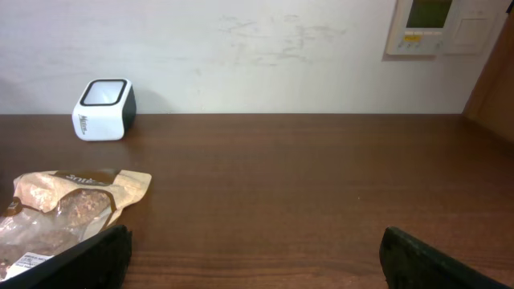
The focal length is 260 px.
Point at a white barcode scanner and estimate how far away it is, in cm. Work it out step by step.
Pixel: (104, 111)
Endpoints: (74, 109), (136, 109)
Apparent size = 136 - 74 = 62 px
Physical size: about 11.7 cm
Distance = focal length * physical size / apparent size = 260 * 11.7 / 62 = 49.1 cm
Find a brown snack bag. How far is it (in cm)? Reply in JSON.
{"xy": [68, 204], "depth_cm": 29.9}
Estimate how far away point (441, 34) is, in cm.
57.9
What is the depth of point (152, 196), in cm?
36.9
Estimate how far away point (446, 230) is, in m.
0.32
